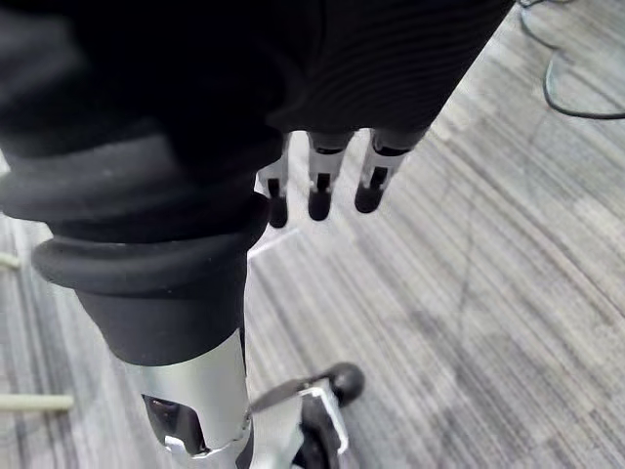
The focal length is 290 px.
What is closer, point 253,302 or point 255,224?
point 255,224

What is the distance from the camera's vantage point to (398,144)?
108 millimetres

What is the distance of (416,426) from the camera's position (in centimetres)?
43.3

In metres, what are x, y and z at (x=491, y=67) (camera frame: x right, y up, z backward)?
(0.395, 0.375, -0.614)

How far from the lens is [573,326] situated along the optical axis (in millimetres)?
451

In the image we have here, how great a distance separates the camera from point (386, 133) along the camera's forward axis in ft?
0.327

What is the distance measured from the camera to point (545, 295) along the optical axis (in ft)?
1.549

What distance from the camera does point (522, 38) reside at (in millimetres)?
624

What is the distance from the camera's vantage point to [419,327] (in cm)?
48.4

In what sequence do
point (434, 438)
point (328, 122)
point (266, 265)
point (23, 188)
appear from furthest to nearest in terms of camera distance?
point (266, 265) > point (434, 438) > point (328, 122) > point (23, 188)

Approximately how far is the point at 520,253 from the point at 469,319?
147mm

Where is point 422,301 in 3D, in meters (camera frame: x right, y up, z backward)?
(0.201, -0.093, -0.498)

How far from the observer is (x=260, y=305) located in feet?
1.759

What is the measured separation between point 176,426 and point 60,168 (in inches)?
4.48

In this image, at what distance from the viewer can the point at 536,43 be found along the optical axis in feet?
2.012

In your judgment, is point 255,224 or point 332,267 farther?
point 332,267

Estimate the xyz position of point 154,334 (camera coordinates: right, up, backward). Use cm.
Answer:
(-4.8, -2.9, -9.5)

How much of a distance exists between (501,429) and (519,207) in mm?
359

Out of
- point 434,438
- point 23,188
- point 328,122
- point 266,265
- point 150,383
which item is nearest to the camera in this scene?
point 23,188

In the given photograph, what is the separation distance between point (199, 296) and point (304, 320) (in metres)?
0.438

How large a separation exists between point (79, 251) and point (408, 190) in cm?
56.5

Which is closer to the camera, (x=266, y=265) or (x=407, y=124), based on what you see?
(x=407, y=124)

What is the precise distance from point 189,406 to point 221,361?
1.06 inches
